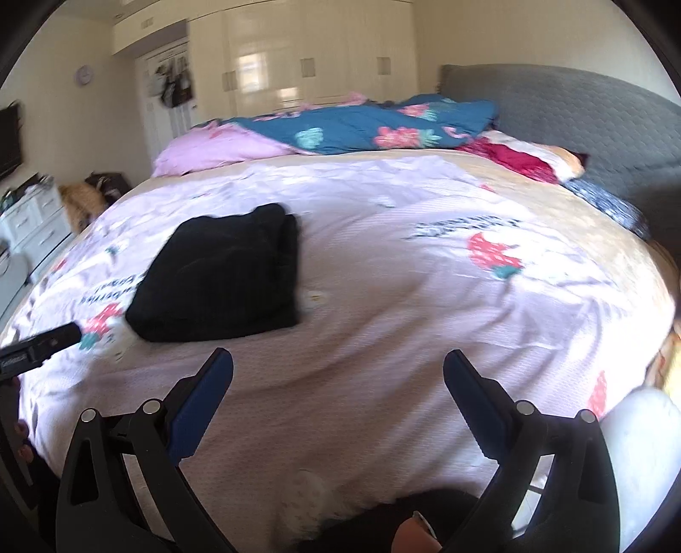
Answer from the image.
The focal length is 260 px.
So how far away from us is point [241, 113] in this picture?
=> 217.0 cm
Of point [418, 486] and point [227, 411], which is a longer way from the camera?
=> point [227, 411]
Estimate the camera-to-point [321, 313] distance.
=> 24.4 cm
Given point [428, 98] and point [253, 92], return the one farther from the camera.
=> point [253, 92]
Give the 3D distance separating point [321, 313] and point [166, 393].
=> 16.7 cm
